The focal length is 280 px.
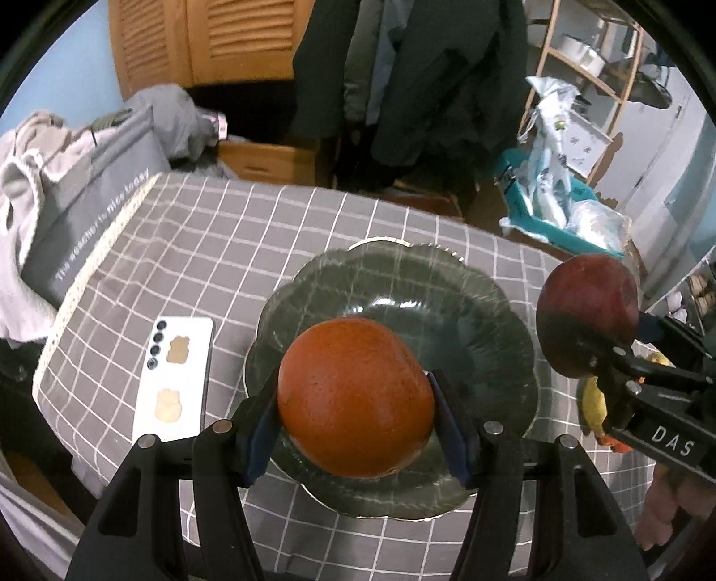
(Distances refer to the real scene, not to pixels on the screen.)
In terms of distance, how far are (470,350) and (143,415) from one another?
12.53 inches

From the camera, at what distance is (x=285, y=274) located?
11.40 inches

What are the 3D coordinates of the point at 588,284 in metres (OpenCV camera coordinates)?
(0.116, -0.009, 0.101)

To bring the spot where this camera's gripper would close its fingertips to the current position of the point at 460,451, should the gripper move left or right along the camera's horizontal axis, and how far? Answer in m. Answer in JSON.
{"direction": "right", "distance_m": 0.031}

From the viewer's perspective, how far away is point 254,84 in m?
0.598

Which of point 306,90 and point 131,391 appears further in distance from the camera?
point 306,90

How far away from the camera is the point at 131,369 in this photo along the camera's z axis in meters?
0.210

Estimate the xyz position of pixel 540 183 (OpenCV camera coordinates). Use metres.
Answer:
(0.385, -0.247, 0.441)

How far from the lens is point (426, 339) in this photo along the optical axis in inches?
10.37

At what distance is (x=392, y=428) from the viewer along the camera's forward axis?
0.078 m

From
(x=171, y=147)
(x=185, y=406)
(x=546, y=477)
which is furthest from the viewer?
(x=171, y=147)

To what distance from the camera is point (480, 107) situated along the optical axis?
420mm

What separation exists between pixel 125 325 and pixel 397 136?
0.511 metres

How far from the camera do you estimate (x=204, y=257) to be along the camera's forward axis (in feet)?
0.944

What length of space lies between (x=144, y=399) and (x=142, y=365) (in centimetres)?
4.4

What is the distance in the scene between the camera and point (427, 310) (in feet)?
0.889

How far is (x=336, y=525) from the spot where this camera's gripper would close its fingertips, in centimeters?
14.7

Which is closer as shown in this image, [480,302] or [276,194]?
[480,302]

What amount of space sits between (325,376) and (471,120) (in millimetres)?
608

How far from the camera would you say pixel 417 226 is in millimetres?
317

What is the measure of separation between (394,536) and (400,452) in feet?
0.539

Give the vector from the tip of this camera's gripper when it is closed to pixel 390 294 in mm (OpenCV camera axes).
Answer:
(35, -42, 147)

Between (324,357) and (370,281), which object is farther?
(370,281)

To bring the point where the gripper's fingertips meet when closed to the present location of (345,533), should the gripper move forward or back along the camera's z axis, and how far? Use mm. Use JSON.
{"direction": "forward", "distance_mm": 29}

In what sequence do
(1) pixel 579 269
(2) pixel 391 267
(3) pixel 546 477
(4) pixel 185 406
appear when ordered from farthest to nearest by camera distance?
(2) pixel 391 267 → (4) pixel 185 406 → (1) pixel 579 269 → (3) pixel 546 477

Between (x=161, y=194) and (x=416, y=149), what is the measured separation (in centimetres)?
45.8

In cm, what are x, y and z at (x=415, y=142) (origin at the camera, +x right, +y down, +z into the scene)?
(11.3, -30.1, 45.0)
